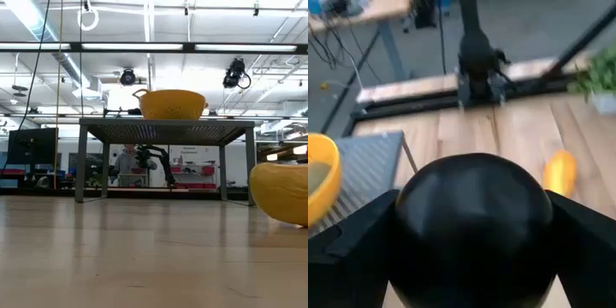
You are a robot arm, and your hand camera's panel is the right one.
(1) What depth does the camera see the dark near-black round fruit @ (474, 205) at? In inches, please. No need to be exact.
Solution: Roughly 3 in from the viewpoint.
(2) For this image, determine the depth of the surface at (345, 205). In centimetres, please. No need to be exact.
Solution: Maybe 37 cm.
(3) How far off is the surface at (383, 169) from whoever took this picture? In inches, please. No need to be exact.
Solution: The surface at (383, 169) sits about 16 in away.
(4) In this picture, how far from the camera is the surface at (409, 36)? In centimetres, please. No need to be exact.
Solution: Approximately 337 cm.
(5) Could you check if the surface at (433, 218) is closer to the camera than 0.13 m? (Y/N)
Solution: Y
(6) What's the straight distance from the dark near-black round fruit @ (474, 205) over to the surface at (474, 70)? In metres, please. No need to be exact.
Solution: I'd say 0.65 m.
